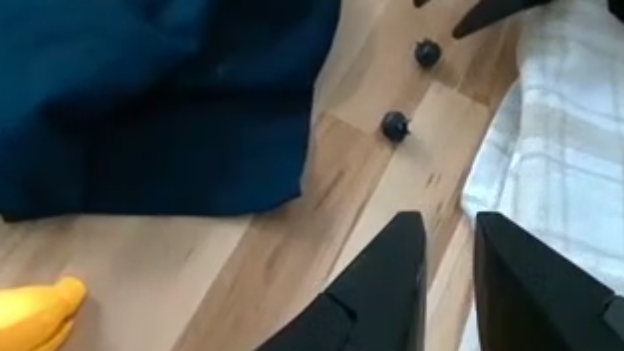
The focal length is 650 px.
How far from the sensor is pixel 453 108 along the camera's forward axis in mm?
345

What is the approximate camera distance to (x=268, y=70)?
0.33 m

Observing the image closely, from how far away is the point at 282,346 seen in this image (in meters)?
0.07

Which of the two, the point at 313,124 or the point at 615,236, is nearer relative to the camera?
the point at 615,236

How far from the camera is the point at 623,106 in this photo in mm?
325

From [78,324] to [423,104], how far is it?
0.19 m

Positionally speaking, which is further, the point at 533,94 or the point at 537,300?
the point at 533,94

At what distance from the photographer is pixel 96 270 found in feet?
0.96

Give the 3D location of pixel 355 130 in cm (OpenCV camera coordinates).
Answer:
(2.3, -2.3, 33.4)

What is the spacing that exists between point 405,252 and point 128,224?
9.21 inches

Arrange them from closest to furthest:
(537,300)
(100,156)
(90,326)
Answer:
(537,300)
(90,326)
(100,156)

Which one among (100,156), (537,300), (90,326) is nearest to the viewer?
(537,300)

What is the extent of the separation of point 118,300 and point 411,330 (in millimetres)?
239

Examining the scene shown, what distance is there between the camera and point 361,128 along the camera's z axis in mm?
335

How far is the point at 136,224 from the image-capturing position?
302mm

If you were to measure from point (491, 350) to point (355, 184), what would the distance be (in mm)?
229

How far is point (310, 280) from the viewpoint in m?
0.30

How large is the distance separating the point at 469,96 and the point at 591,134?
7.0 centimetres

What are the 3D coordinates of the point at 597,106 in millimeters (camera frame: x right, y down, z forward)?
(149, -36, 319)

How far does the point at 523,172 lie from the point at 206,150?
0.497ft

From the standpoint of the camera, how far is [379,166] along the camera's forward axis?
325mm

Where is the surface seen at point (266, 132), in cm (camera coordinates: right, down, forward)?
(-2.1, -2.1, 31.9)
